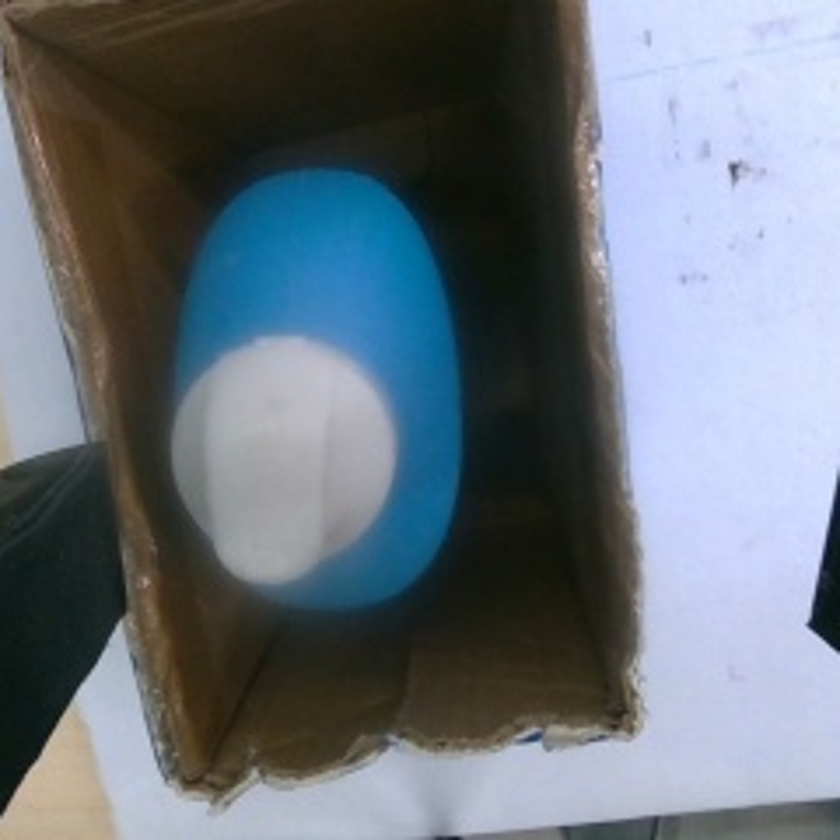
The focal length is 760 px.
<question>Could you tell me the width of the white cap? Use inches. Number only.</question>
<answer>1.2</answer>
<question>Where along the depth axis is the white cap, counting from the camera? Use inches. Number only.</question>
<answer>3.9</answer>
